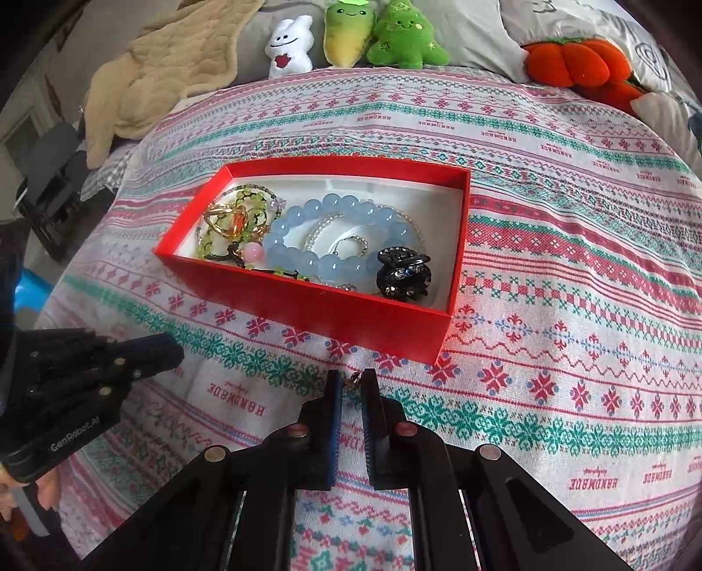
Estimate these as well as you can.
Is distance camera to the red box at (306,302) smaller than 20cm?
Yep
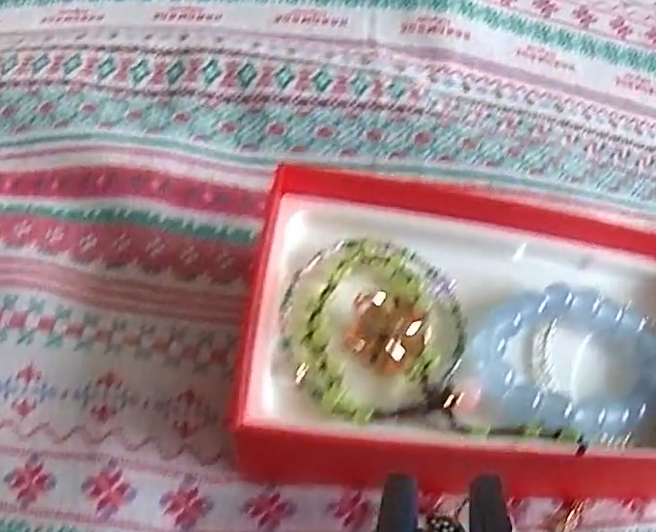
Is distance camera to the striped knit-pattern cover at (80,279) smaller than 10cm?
Nope
